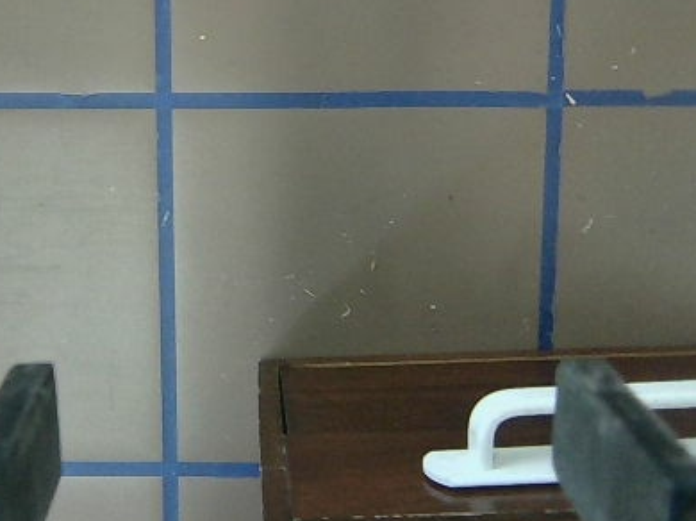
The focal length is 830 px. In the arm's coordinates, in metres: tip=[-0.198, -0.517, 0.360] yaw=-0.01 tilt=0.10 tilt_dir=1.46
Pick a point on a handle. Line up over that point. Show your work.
Handle: at (484, 464)
Where the gripper would land: (273, 170)
Gap right in the image: about 0.086 m
Gap up in the image: about -0.111 m
Image right, in the arm's axes = (cos(yaw), sin(yaw)) = (cos(-0.01), sin(-0.01)) = (1.000, -0.010)
Image up, in the arm's axes = (-sin(yaw), cos(yaw)) = (0.010, 1.000)
Move = gap right * image right + gap up * image up = 0.086 * (1.000, -0.010) + (-0.111) * (0.010, 1.000) = (0.085, -0.112) m
Target = tip + move = (-0.198, -0.517) + (0.085, -0.112) = (-0.113, -0.629) m
Length of the move = sqrt(0.085^2 + (-0.112)^2) = 0.141 m
Lined up to begin with (within 0.02 m)? 0.141 >= 0.02, so no
